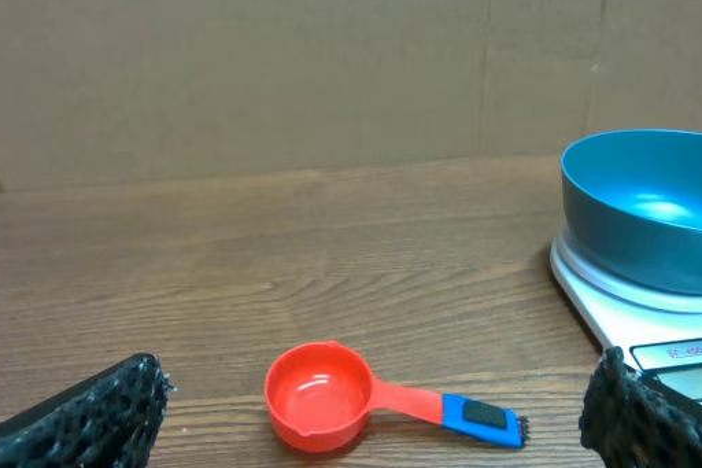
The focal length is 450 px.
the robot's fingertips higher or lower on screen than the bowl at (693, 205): lower
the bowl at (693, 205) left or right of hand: right
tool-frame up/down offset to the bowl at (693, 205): down: 0.079 m
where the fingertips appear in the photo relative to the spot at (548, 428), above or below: above
